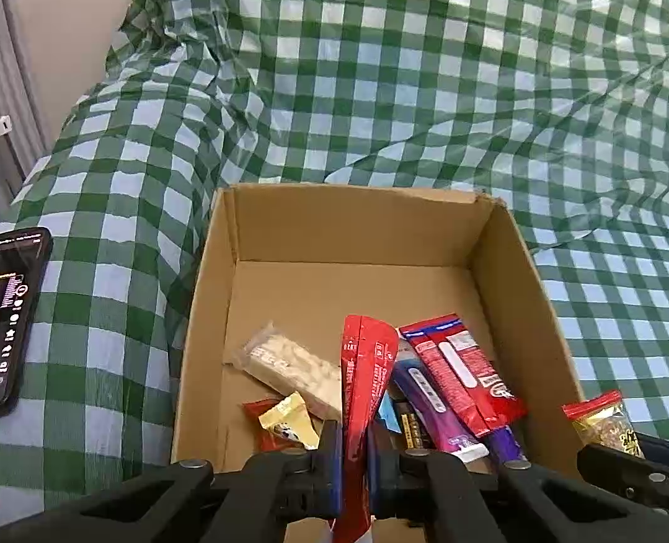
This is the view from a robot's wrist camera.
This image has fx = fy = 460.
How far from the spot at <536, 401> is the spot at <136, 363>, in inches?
12.6 in
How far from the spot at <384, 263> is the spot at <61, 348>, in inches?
13.5 in
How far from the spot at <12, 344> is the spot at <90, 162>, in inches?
8.6 in
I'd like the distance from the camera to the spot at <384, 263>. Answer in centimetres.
50.9 cm
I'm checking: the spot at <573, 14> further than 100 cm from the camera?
no
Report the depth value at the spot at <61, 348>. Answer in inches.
10.6 in
